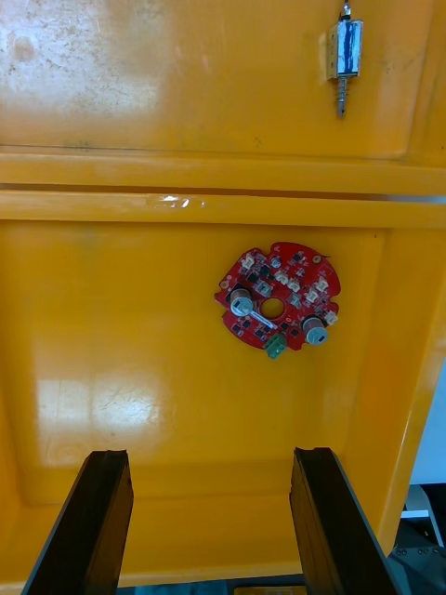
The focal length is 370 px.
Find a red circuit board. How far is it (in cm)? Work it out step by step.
Position in the image: (316, 280)
Edge pixels: (216, 294), (332, 297)
Apparent span = √((332 - 216)² + (297 - 294)²) = 116 px
True span ≈ 8.8 cm
Depth = focal length · true span / apparent span = 370 · 8.8 / 116 = 28.1 cm
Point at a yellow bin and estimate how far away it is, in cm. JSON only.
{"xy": [127, 170], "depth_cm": 19.1}
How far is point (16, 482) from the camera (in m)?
0.322
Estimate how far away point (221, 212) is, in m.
0.198
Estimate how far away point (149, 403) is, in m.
0.309
